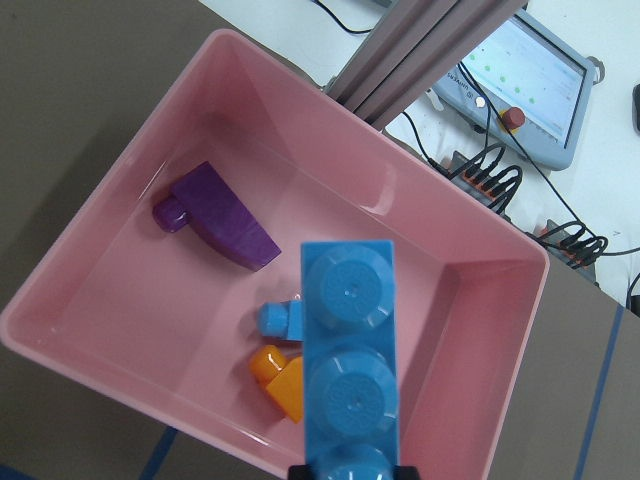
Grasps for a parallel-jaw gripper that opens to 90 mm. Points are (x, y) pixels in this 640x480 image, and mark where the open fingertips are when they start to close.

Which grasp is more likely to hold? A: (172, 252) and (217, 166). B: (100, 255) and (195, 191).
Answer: A

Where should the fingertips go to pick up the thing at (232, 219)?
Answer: [[193, 249], [248, 206]]

